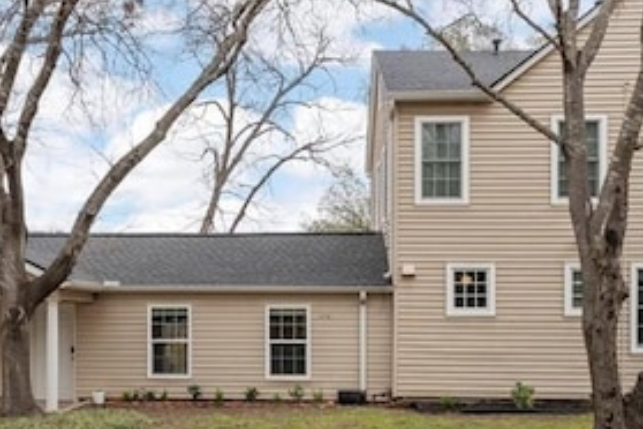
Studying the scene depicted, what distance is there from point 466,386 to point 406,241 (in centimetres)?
315

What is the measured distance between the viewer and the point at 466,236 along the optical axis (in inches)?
685

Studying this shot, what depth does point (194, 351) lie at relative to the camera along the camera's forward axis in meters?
17.8

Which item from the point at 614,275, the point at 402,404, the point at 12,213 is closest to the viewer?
the point at 614,275

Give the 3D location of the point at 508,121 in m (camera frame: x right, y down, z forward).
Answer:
(3.70, -1.82, 17.65)

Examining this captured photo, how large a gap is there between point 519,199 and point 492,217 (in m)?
0.67

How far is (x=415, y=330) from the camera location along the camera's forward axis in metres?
17.3

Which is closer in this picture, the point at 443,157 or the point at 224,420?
the point at 224,420

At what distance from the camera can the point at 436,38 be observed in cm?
1236

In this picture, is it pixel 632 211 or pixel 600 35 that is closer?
pixel 600 35

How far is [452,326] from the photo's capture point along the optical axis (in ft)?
56.7

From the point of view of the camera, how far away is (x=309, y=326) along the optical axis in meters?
17.8

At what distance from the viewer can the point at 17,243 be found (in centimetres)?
1394

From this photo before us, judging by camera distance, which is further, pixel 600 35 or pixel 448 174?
pixel 448 174

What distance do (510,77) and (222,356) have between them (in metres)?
8.14

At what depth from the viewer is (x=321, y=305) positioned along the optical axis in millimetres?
17893

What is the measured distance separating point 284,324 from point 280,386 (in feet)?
4.30

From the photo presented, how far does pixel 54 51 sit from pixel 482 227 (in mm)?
8796

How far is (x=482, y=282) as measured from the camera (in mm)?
17361

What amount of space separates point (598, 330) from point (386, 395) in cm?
714

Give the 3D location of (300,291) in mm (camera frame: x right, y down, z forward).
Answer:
(-442, 1622, 17760)

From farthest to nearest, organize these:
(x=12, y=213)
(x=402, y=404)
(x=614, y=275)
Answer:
(x=402, y=404)
(x=12, y=213)
(x=614, y=275)

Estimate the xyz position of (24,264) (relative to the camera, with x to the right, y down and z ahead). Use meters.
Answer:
(-5.06, 0.84, 14.30)
